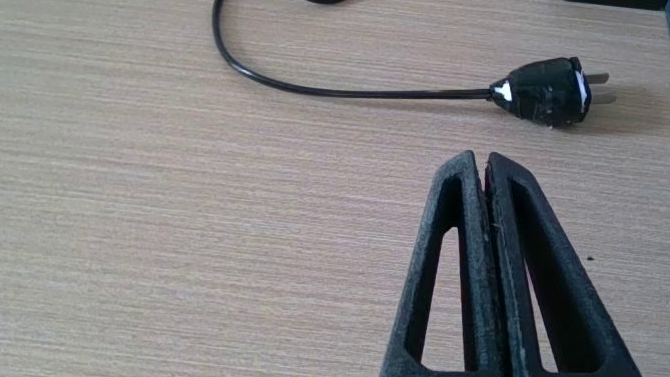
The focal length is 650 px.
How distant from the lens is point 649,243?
0.973 feet

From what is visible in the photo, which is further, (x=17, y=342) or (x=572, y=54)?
(x=572, y=54)

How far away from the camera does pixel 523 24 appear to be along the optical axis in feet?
1.217

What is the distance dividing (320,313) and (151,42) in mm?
181

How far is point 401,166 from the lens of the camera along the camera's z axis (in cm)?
32.0

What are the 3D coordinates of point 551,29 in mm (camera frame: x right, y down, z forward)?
(128, -94, 368)

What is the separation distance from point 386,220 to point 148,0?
19.3cm

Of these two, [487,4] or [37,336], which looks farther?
[487,4]

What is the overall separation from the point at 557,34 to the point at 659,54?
0.063m

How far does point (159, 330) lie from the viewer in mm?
282

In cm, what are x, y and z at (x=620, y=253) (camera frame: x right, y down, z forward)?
(13.7, 3.1, 29.4)

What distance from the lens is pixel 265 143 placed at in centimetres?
32.8

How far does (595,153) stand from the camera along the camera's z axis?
324 mm

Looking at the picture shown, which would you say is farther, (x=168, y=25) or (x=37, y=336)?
(x=168, y=25)

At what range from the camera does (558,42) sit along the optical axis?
1.193 ft

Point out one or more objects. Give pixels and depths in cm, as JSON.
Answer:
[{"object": "black two-pin plug", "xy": [549, 92], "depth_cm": 31.5}]

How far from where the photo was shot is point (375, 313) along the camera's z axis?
11.05 inches
